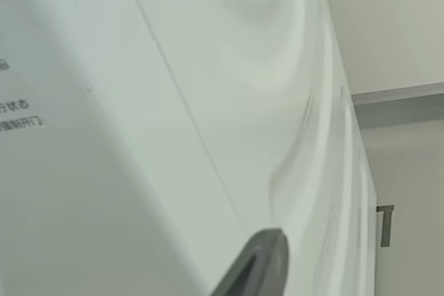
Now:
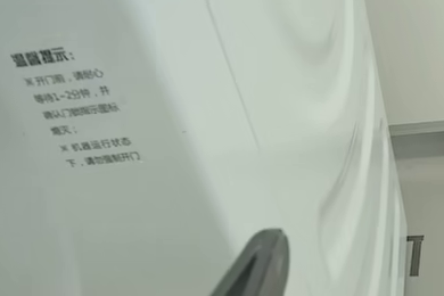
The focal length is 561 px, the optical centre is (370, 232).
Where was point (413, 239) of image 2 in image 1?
[383, 209]
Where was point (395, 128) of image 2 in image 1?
[359, 96]
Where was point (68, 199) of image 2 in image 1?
out of view
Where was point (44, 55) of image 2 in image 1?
out of view
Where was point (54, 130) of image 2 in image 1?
out of view
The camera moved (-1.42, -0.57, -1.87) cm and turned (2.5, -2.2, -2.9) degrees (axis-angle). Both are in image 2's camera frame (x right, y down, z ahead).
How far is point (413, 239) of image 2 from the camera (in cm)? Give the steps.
Same point in image 1: (383, 209)
Lens distortion: small
Corrected for the turn = (383, 209) rotated by (-2.5, 2.2, 2.9) degrees = (405, 235)
Parallax in x = 405 - 413 = -8 px, too small to triangulate
Estimated depth ~ 85.8 cm
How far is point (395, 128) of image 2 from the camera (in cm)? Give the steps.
Same point in image 1: (359, 96)
Lens distortion: small
Corrected for the turn = (359, 96) rotated by (-2.5, 2.2, 2.9) degrees = (387, 122)
Parallax in x = 387 - 395 = -8 px, too small to triangulate
Estimated depth ~ 95.5 cm
